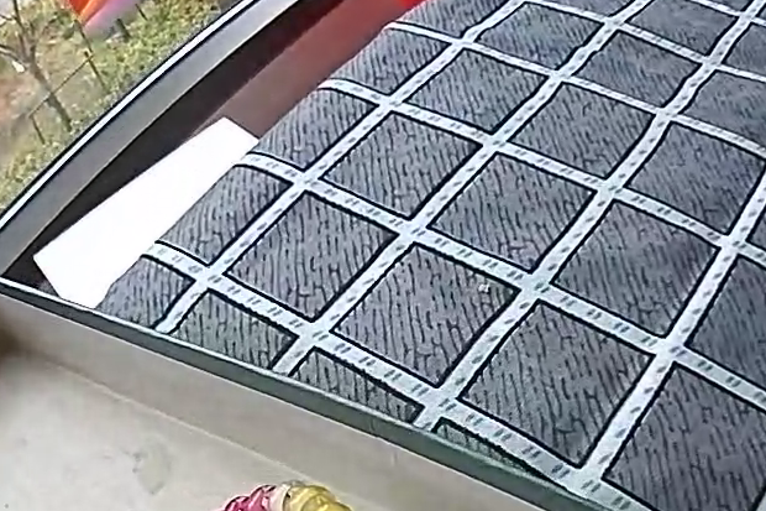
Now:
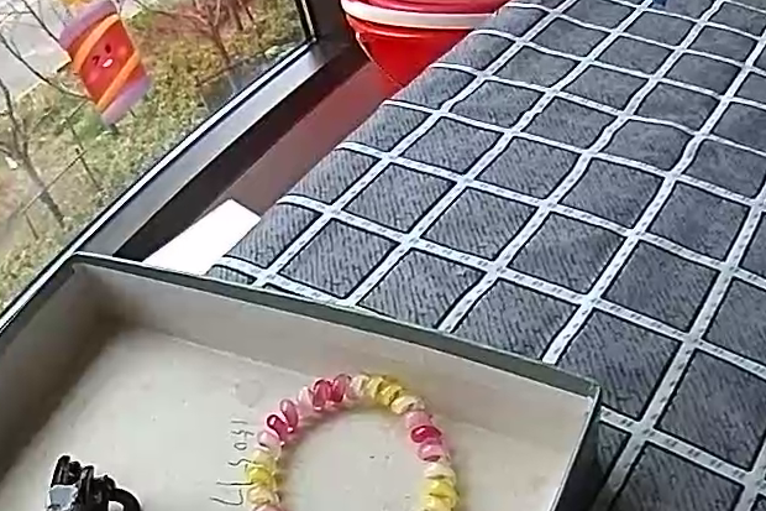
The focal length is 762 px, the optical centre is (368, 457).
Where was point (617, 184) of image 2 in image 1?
[704, 164]
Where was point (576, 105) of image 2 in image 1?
[646, 45]
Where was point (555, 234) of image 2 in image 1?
[620, 235]
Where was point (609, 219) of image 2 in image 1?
[695, 218]
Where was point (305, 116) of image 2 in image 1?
[310, 30]
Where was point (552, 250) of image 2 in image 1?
[616, 261]
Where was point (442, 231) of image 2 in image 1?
[460, 220]
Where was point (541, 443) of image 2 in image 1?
out of view
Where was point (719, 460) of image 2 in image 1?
out of view
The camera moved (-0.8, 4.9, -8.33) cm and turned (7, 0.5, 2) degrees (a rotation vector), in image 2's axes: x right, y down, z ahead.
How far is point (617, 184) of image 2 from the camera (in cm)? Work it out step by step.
Same point in image 1: (704, 164)
Lens distortion: too large to triangulate
Depth: about 29.7 cm
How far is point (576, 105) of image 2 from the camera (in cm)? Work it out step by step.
Same point in image 1: (646, 45)
Lens distortion: too large to triangulate
Depth: about 33.5 cm
